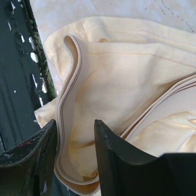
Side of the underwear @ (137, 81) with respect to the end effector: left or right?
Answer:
right
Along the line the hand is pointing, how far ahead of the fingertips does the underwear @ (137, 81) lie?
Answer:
3.8 centimeters
